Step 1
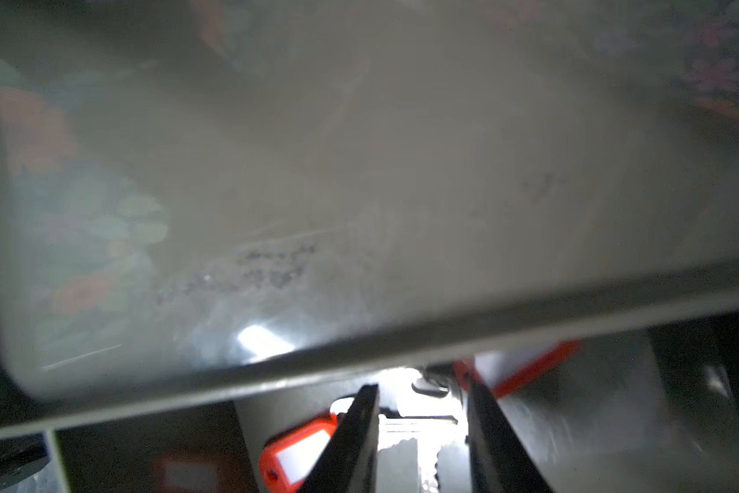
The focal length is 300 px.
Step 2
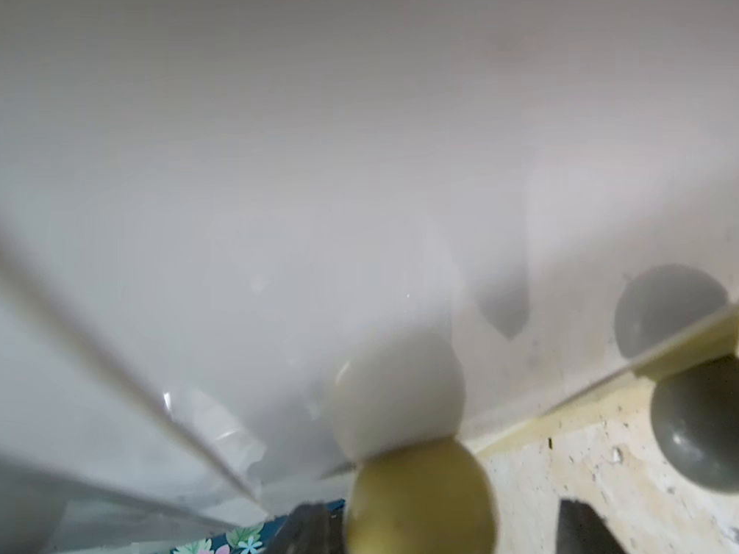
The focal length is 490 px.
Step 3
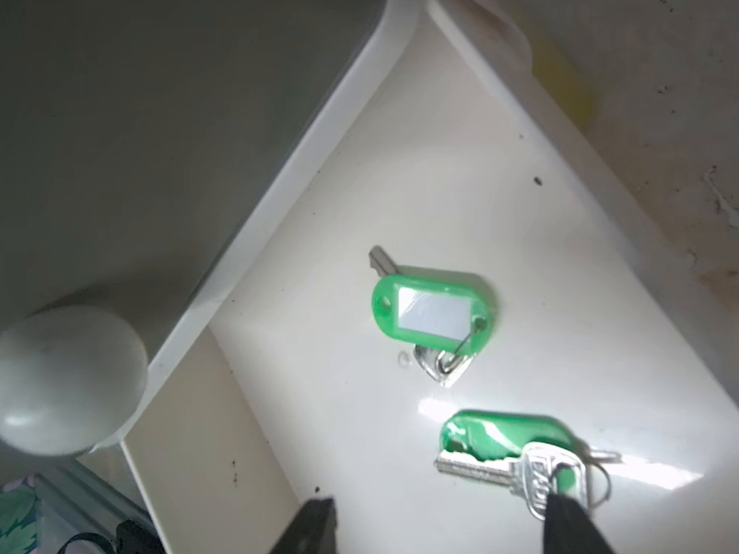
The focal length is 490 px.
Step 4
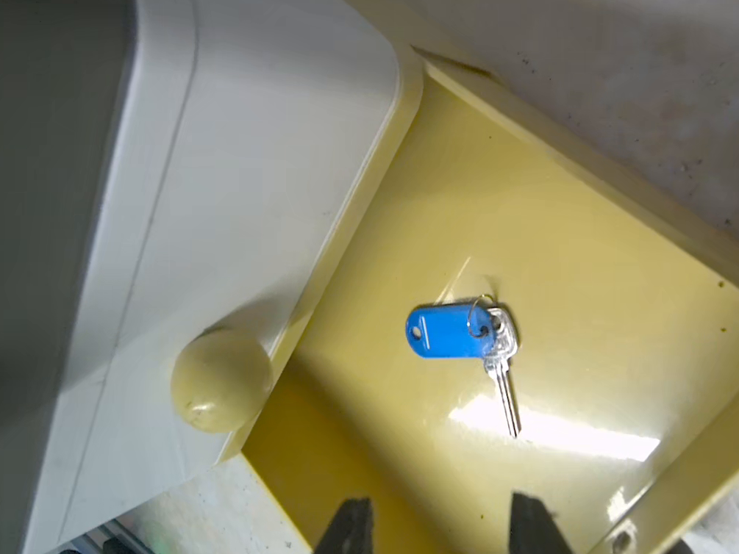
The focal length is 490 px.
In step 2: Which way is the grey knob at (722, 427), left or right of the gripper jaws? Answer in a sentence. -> Aligning the TCP with the grey knob at (722, 427) requires a shift to the right.
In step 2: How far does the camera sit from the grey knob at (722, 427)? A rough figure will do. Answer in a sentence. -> The estimated depth of the grey knob at (722, 427) from the camera is 0.10 metres.
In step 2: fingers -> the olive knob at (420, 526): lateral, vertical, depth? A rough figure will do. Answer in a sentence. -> Seen from the gripper's frame, the fingertips reach the olive knob at (420, 526) by moving 0.00 metres to the left, 0.01 metres up and 0.01 metres back.
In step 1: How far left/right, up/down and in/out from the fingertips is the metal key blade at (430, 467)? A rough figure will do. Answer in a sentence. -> To bring the fingertips to the metal key blade at (430, 467), the gripper must move 0.01 metres to the right, 0.04 metres down and 0.00 metres forward.
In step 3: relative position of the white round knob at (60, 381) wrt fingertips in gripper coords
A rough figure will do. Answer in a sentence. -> Your fingertips get to the white round knob at (60, 381) if you move the hand 0.07 metres to the left, 0.02 metres up and 0.01 metres forward.
